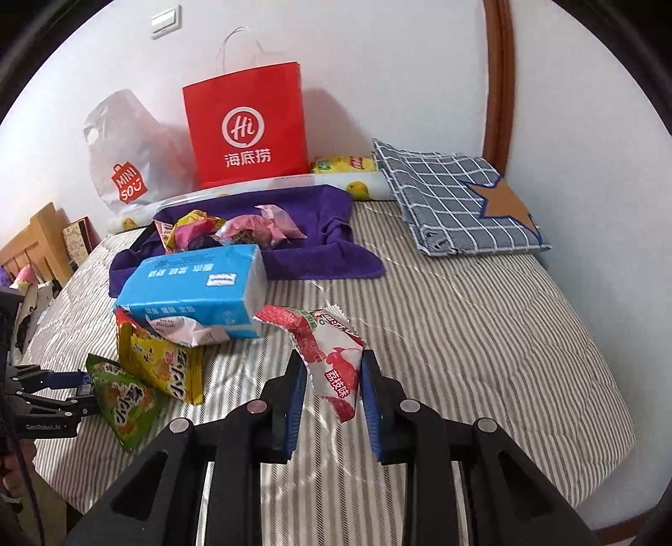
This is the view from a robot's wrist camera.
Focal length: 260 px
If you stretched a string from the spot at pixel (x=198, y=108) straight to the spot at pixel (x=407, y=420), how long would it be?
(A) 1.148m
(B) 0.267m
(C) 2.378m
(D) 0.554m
(D) 0.554m
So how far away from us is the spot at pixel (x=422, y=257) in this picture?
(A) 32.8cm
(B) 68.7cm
(A) 32.8cm
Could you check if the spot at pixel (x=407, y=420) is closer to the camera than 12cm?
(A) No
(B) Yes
(B) Yes
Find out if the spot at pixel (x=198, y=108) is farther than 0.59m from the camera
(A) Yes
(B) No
(B) No
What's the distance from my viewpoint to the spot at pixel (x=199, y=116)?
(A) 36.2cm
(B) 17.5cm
(A) 36.2cm
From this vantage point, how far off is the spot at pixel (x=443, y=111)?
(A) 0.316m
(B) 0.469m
(B) 0.469m
